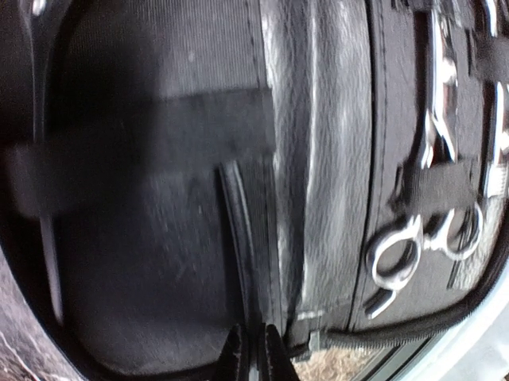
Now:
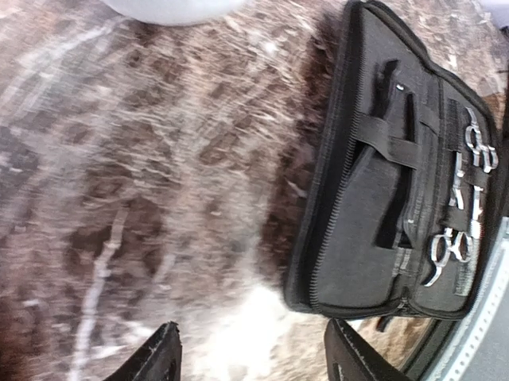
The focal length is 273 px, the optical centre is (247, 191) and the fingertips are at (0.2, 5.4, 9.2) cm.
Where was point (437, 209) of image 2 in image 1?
[389, 174]
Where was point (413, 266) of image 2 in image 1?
[331, 294]
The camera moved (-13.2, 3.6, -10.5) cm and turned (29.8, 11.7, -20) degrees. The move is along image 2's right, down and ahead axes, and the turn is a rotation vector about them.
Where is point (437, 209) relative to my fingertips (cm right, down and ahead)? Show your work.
Same point in image 1: (389, 174)
Lens distortion: large, but it has little effect on this depth
Without the rotation = (389, 174) rotated by (-29.8, -11.7, 20) degrees = (311, 364)
Parallax in y = 364 - 209 = 155 px
Pixels from centre = 364 - 191 = 173 px
Depth = (focal length × move down - pixels from centre × move ahead) / parallax = (273 × 3.6 - 173 × (-10.5)) / 155 = (982.8 - (-1816.5)) / 155 = 2799.3 / 155 = 18.1 cm
Right of the camera ≈ 15.1 cm
Down from the camera ≈ 1.4 cm
Offset = (right, down, depth) - fingertips = (15.1, 1.4, 18.1) - (0.2, 5.4, 9.2) = (14.9, -4.0, 8.9) cm
Would the fingertips close on that exact spot? no
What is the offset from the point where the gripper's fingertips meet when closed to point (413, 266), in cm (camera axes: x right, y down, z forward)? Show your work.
Same point in image 1: (331, 294)
Lens distortion: large, but it has little effect on this depth
Without the rotation = (331, 294) rotated by (-29.8, -11.7, 20) degrees = (208, 538)
Parallax in y = 538 - 266 = 272 px
Pixels from centre = 538 - 191 = 347 px
Depth = (focal length × move down - pixels from centre × move ahead) / parallax = (273 × 3.6 - 347 × (-10.5)) / 272 = (982.8 - (-3643.5)) / 272 = 4626.3 / 272 = 17.0 cm
Right of the camera ≈ 12.2 cm
Down from the camera ≈ 5.5 cm
Offset = (right, down, depth) - fingertips = (12.2, 5.5, 17.0) - (0.2, 5.4, 9.2) = (12.0, 0.1, 7.8) cm
Would the fingertips close on that exact spot? no
